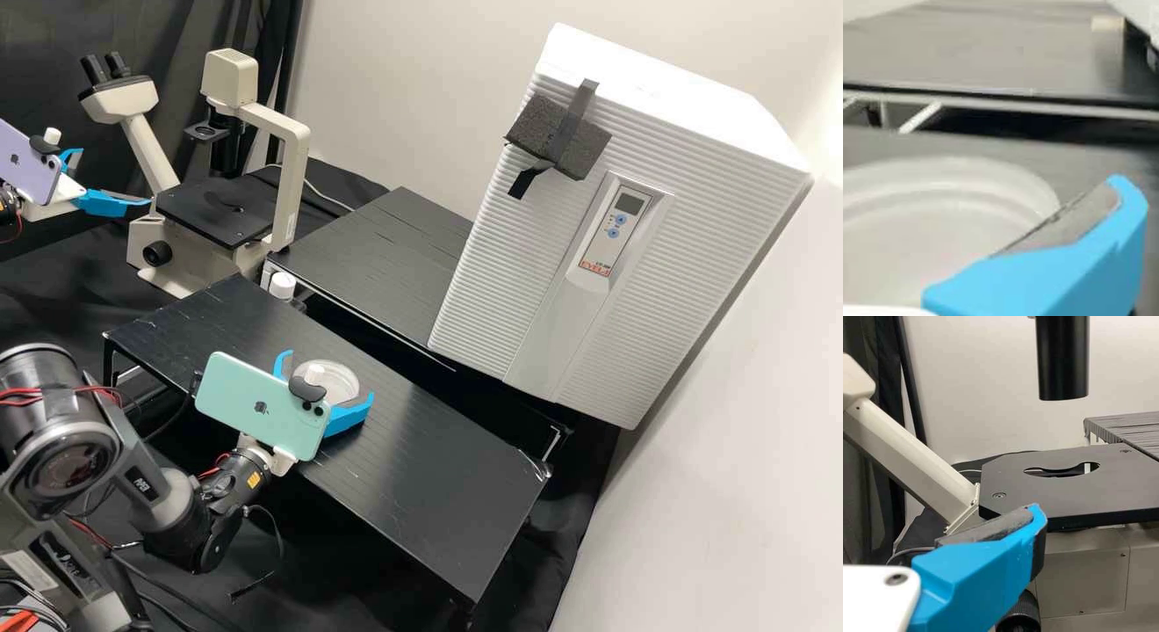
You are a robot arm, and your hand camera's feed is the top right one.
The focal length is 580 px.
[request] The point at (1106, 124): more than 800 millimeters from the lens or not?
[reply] No.
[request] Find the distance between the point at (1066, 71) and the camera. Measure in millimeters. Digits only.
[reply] 462
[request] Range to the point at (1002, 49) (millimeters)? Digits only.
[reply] 545
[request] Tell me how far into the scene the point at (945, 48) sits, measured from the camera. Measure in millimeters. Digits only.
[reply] 543
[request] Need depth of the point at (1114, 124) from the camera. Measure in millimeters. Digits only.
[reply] 387
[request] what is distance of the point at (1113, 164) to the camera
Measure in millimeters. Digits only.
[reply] 265
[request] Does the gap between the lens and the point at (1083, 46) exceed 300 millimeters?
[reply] Yes.
